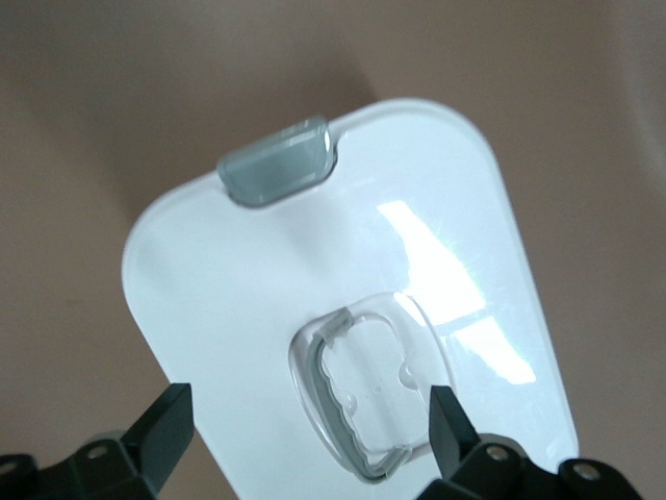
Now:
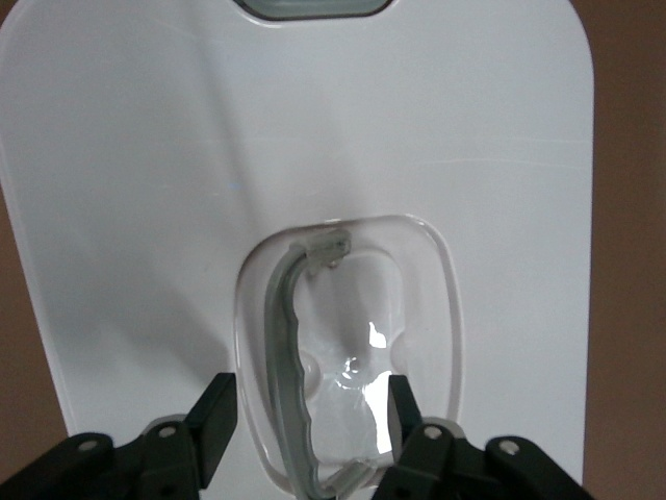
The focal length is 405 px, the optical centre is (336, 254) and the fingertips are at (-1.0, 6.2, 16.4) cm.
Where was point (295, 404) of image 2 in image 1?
[340, 425]
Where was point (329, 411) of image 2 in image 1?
[368, 420]
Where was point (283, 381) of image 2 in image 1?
[328, 413]
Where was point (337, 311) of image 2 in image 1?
[356, 361]
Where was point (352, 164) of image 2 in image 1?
[338, 273]
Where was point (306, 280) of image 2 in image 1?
[330, 349]
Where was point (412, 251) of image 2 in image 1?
[396, 309]
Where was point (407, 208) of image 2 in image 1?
[384, 286]
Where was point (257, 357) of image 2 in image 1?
[315, 401]
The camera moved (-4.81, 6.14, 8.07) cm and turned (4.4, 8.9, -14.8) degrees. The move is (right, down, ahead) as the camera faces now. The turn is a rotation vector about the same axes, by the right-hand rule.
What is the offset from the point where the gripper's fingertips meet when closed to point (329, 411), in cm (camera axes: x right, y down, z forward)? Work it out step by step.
Match in image 1: (368, 420)
Lens distortion: small
Corrected for the turn = (368, 420) rotated by (-4.4, -8.9, 14.8) degrees = (256, 453)
Shift in x = 256 - 329 = -73 px
Pixels from centre = 256 - 336 = -80 px
Depth = (focal length * move right - pixels from centre * move ahead) / shift = (405 * (-4.81) - (-80) * 8.07) / (-73) = (-1948.05 - (-645.6)) / (-73) = -1302.45 / (-73) = 17.8 cm
Right of the camera = (x - centre x) * depth / focal length = (329 - 336) * 17.8 / 405 = -0.3 cm
Down from the camera = (y - centre y) * depth / focal length = (411 - 254) * 17.8 / 405 = 6.9 cm
From the fingertips = (right, down, depth) - fingertips = (-0.3, 6.9, 17.8) - (-1.0, 6.2, 16.4) = (0.7, 0.7, 1.4) cm
Would the fingertips close on that exact spot? maybe
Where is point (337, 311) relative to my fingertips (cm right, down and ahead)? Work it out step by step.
Match in image 1: (356, 361)
Lens distortion: small
Corrected for the turn = (356, 361) rotated by (-4.4, -8.9, 14.8) degrees = (260, 389)
Shift in y = 389 - 311 = 78 px
Pixels from centre = 389 - 254 = 135 px
Depth = (focal length * move down - pixels from centre * move ahead) / shift = (405 * 6.14 - 135 * 8.07) / 78 = (2486.7 - 1089.45) / 78 = 1397.25 / 78 = 17.9 cm
Right of the camera = (x - centre x) * depth / focal length = (337 - 336) * 17.9 / 405 = 0.0 cm
Down from the camera = (y - centre y) * depth / focal length = (311 - 254) * 17.9 / 405 = 2.5 cm
From the fingertips = (right, down, depth) - fingertips = (0.0, 2.5, 17.9) - (-1.0, 6.2, 16.4) = (1.0, -3.7, 1.5) cm
Would the fingertips close on that exact spot? no
